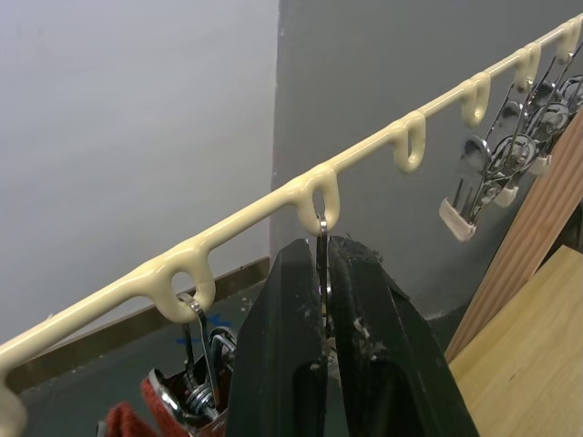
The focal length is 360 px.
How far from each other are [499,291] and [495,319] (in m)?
0.083

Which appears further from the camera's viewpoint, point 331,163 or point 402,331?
point 331,163

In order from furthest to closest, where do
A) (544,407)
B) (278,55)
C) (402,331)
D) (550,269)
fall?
(278,55)
(550,269)
(544,407)
(402,331)

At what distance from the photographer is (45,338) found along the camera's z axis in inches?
2.89

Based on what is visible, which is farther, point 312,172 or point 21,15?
point 21,15

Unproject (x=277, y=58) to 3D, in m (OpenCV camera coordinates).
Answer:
(-0.024, -0.365, 0.831)

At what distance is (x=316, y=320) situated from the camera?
0.219ft

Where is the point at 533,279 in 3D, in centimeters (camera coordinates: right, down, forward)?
(29.9, 7.7, 42.7)

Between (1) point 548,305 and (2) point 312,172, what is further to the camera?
(1) point 548,305

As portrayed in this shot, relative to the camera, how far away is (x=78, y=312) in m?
0.077

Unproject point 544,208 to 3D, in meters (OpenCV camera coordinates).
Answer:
(0.289, -0.008, 0.395)

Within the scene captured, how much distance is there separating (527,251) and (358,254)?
16.91 inches

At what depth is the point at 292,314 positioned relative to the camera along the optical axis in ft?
0.222

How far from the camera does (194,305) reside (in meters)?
0.095

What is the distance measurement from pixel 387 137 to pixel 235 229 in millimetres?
59

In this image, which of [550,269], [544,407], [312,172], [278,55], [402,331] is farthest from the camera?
[278,55]

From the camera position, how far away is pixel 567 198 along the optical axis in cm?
37.4

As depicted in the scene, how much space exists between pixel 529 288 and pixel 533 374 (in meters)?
0.114

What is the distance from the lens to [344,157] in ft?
0.371

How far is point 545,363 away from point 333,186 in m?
0.373

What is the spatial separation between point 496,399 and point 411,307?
1.070 feet

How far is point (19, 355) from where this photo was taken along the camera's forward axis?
7.5 cm

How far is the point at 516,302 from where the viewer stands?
0.401 m
